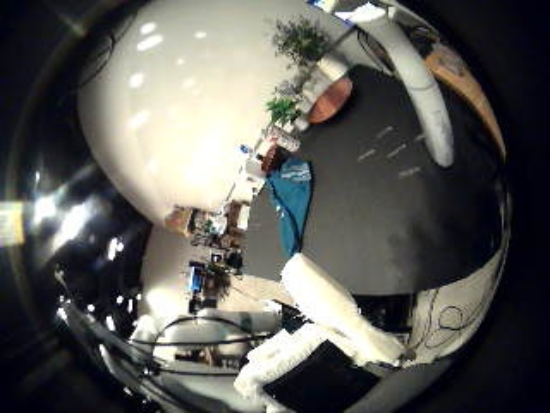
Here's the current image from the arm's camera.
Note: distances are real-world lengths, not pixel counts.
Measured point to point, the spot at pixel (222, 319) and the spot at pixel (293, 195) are 55 cm apart.
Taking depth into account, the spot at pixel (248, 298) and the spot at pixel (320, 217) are 277 cm apart.
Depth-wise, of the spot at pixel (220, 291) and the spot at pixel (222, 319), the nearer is the spot at pixel (222, 319).
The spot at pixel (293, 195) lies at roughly 51 cm from the camera.
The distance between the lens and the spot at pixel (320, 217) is 38 cm.
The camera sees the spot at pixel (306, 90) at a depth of 53 cm.
